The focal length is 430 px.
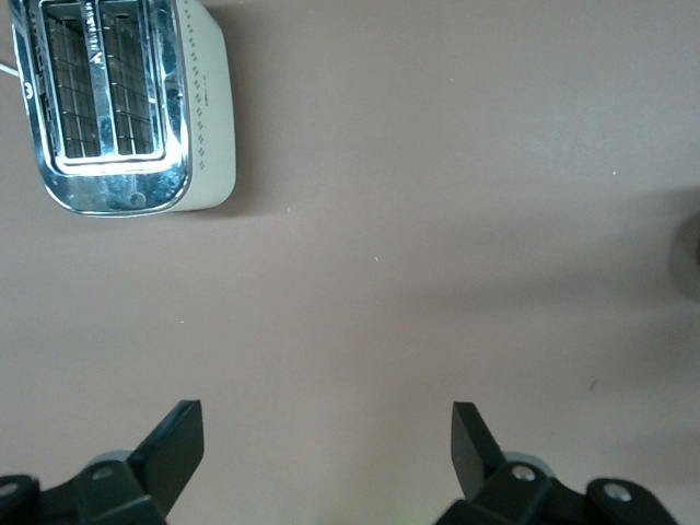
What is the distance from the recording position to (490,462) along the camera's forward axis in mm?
114

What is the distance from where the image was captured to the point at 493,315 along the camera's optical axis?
1.962 feet

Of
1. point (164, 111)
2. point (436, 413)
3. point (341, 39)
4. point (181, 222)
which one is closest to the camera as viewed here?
point (164, 111)

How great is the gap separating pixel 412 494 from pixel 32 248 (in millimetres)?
662

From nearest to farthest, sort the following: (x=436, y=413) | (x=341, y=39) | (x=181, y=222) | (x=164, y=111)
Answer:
(x=164, y=111)
(x=341, y=39)
(x=181, y=222)
(x=436, y=413)

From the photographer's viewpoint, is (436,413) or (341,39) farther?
(436,413)

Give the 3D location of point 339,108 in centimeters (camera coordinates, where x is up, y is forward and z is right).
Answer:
(20.8, 55.7, -1.8)

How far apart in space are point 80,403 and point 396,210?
1.792 ft

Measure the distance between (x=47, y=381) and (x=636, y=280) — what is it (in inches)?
33.96

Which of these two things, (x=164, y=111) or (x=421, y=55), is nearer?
(x=164, y=111)

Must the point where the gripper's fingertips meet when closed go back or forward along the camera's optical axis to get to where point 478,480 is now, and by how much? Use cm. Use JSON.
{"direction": "back", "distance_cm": 4.7}

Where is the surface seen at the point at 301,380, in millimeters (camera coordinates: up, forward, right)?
(-164, 617, -76)

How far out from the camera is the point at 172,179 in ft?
1.328

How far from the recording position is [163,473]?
0.122 meters

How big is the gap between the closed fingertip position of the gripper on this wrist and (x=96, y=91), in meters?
0.399

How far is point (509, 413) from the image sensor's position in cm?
62.1

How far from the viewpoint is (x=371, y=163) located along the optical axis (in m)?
0.567

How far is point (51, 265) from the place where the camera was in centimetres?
59.5

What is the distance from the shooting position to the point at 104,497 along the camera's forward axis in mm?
95

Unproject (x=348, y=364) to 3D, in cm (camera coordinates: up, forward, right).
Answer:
(-14.1, 61.2, -0.7)

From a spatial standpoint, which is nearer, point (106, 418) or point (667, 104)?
point (667, 104)

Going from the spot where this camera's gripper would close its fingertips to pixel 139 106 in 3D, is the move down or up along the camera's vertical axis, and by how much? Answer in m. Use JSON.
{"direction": "up", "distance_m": 0.226}

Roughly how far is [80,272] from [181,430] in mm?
572

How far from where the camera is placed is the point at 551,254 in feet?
1.914

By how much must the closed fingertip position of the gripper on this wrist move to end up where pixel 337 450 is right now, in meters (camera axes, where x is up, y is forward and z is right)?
(-0.212, 0.470, -0.014)

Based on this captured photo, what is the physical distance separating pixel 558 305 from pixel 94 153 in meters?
0.603

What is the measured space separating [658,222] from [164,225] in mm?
680
